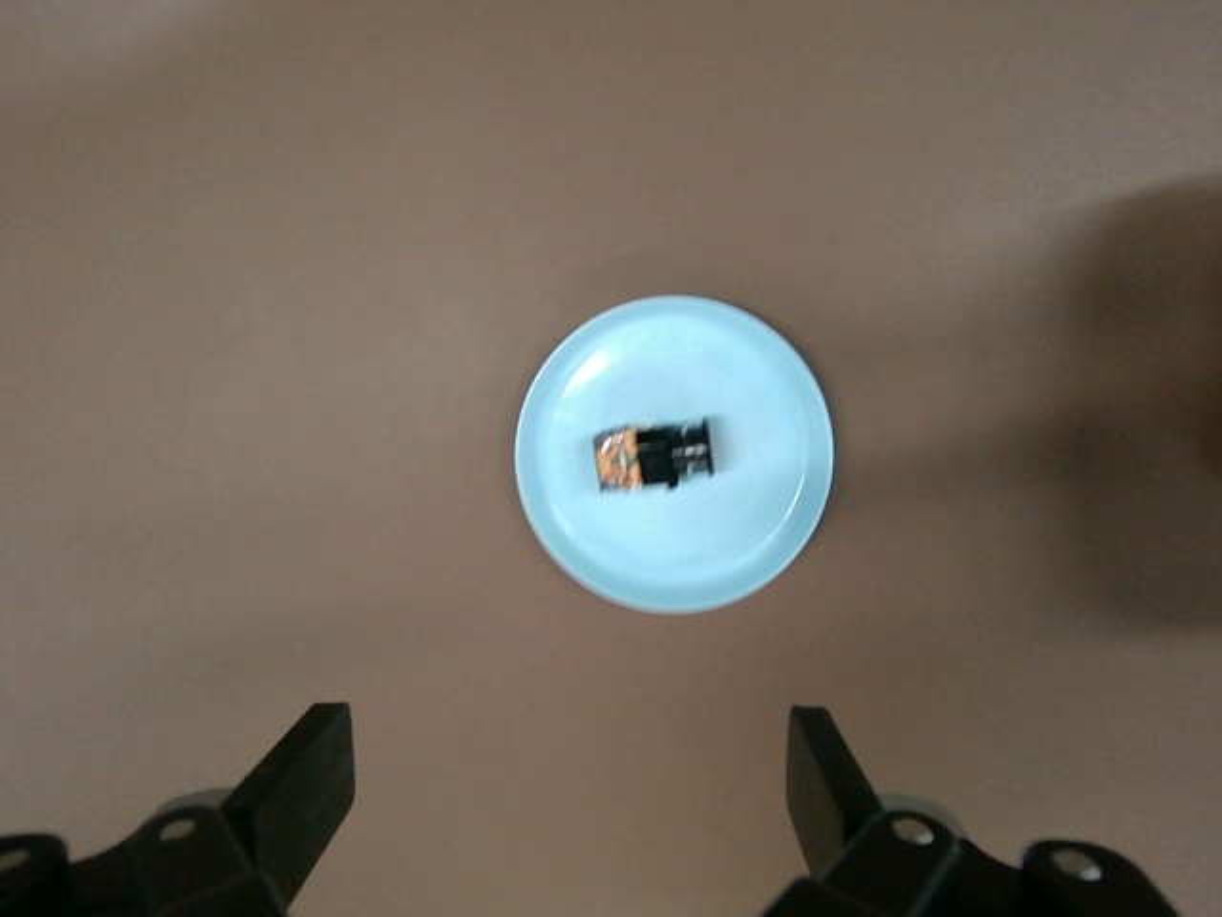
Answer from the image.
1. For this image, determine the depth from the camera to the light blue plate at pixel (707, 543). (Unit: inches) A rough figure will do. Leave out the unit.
18
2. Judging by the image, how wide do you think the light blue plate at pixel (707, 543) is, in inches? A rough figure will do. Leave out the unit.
7
